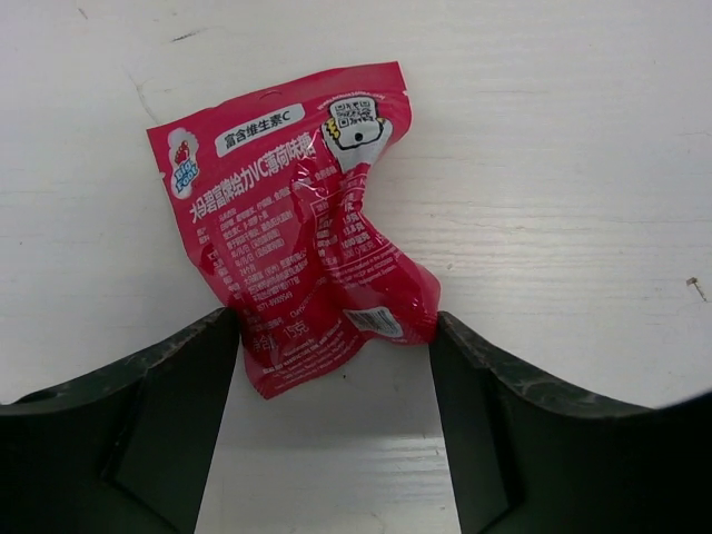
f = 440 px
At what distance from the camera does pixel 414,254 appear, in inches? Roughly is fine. 6 in.
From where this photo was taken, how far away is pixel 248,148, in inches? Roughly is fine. 5 in.
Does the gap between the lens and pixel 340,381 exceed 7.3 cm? Yes.
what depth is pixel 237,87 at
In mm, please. 150 mm.
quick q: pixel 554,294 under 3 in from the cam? No.
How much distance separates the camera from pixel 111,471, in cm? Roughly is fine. 7 cm.
